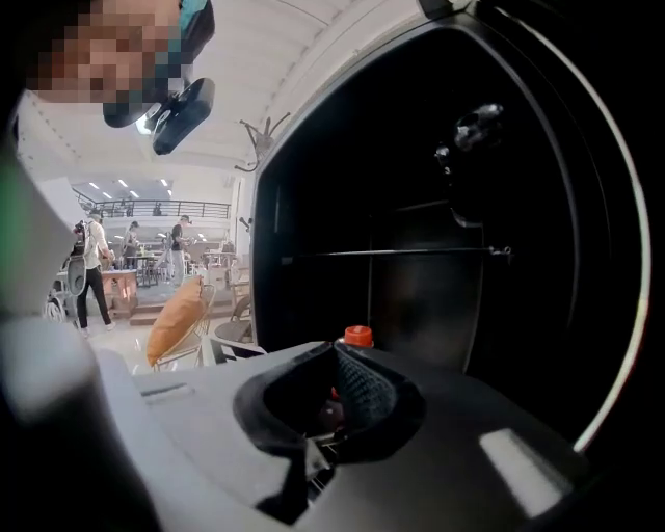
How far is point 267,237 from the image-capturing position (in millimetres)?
266

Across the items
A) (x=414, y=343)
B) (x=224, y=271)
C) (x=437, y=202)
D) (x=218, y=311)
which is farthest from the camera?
(x=224, y=271)

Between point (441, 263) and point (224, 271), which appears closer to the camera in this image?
point (441, 263)

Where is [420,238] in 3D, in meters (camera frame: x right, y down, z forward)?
(0.201, -0.061, 0.336)

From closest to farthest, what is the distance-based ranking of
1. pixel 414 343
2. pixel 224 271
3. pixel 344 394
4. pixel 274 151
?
pixel 344 394 < pixel 274 151 < pixel 414 343 < pixel 224 271

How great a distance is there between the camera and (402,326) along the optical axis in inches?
14.58

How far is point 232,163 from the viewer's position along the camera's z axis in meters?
2.448

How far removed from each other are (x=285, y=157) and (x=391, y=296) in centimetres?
38.4

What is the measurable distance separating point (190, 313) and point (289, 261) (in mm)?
579

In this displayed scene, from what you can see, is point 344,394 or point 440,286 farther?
point 440,286

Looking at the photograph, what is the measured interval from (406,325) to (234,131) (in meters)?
3.131

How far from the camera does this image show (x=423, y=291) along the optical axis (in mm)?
333

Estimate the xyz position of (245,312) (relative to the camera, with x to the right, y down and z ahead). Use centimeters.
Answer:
(-81.1, 44.0, 130.4)

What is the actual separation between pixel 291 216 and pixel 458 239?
0.342 m

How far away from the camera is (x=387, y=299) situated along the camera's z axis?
0.406m

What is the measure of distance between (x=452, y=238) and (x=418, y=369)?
1.035ft

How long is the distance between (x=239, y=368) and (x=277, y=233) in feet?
0.809

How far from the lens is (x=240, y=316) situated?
1.205 meters

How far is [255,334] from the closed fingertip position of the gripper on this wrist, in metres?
0.222

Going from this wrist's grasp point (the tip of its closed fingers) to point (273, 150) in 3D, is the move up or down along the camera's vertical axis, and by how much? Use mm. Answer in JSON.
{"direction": "up", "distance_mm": 221}

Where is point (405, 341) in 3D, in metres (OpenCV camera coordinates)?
(0.186, 0.199, 0.362)

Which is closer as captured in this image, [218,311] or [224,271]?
[218,311]

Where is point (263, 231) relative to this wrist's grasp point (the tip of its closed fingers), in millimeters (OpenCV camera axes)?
(-117, -112, 154)

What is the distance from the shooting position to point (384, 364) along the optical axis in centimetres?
7.4

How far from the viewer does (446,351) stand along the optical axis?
0.284 meters

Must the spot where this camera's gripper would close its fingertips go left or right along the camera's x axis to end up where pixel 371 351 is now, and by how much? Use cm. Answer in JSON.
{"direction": "right", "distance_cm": 3.1}

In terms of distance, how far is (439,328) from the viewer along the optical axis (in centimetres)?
30.0
